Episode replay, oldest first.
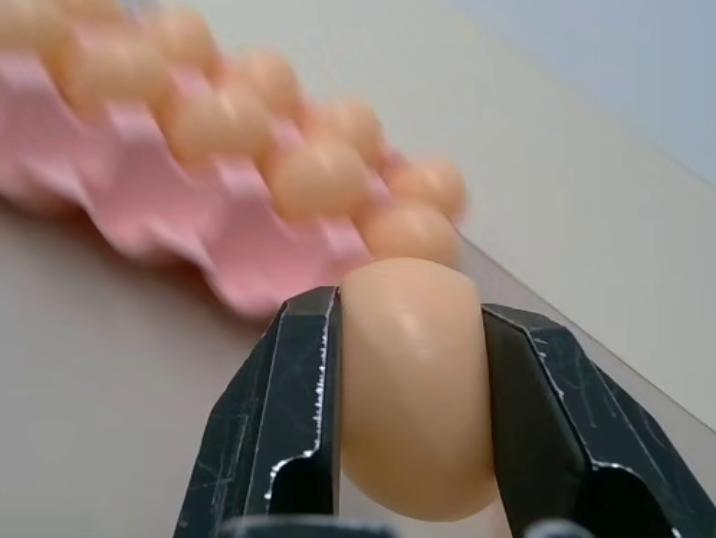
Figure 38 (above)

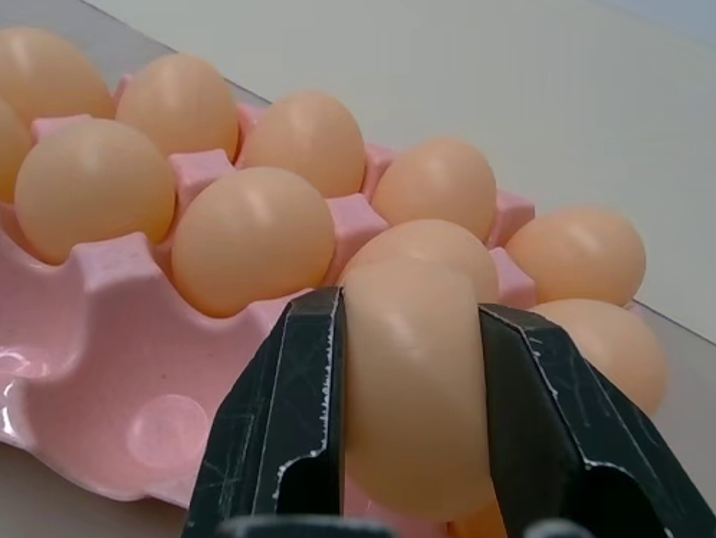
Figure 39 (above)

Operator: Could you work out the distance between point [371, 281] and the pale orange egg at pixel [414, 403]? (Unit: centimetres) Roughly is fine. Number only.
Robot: 2
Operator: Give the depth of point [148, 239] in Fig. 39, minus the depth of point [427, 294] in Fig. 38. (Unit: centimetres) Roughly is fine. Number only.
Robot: 6
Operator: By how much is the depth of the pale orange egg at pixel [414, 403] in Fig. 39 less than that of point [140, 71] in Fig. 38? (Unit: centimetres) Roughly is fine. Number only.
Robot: 15
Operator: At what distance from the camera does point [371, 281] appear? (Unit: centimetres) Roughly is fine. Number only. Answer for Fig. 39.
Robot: 9
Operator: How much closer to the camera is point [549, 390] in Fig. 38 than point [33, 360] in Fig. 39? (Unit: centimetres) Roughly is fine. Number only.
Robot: 7
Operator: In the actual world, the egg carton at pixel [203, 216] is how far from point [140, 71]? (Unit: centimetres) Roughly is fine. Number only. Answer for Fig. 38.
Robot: 7
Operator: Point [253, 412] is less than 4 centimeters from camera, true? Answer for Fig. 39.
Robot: No
